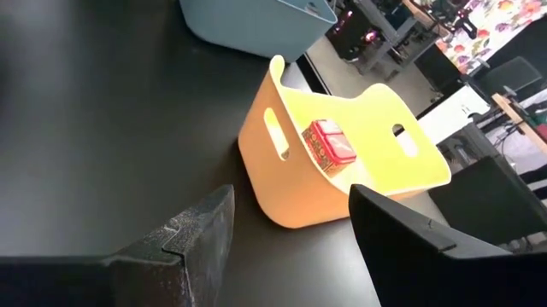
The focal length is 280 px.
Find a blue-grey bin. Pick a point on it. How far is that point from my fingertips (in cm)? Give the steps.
Where the fingertips would meet: at (298, 198), depth ≈ 10.9 cm
Blue-grey bin: at (267, 28), depth ≈ 46.1 cm
Ahead = object depth - fingertip depth = 46.1 - 10.9 = 35.2 cm
Right of the fingertips ≈ -1.8 cm
Down from the fingertips ≈ -22.4 cm
Total distance = √(ahead² + right² + down²) = √(35.2² + (-1.8)² + (-22.4)²) = 41.8 cm
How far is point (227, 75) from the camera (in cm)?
44.2
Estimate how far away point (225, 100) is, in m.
0.403
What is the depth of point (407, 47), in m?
3.366
